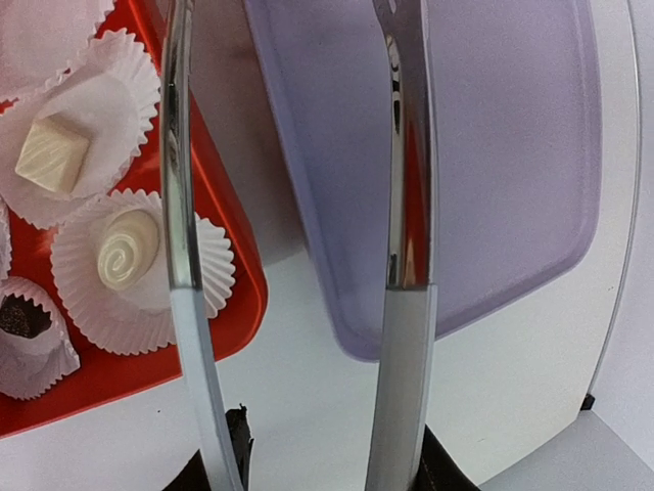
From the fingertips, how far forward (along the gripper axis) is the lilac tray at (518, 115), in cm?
12.9 cm forward.

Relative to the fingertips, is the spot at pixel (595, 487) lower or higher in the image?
In the image, the spot at pixel (595, 487) appears lower than the fingertips.

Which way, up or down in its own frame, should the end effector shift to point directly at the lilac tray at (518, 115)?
It's up in the gripper's frame.

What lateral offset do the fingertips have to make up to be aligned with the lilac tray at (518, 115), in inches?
That's 4.7 in right.

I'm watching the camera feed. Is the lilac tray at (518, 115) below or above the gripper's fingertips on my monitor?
The lilac tray at (518, 115) appears above the gripper's fingertips in the picture.

